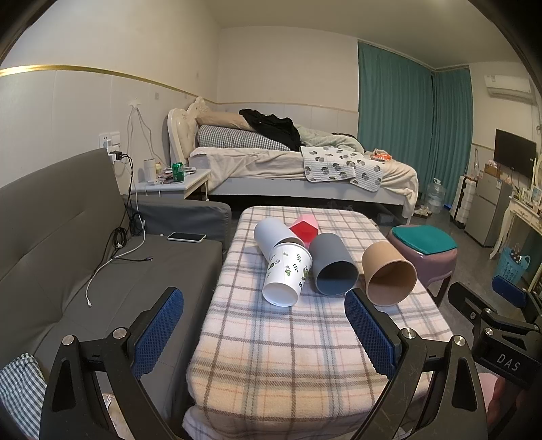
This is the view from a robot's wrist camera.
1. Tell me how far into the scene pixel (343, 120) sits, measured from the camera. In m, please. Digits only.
2.563
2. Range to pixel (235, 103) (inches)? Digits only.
100.2
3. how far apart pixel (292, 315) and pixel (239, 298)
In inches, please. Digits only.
3.3
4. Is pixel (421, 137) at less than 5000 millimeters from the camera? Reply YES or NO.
YES.
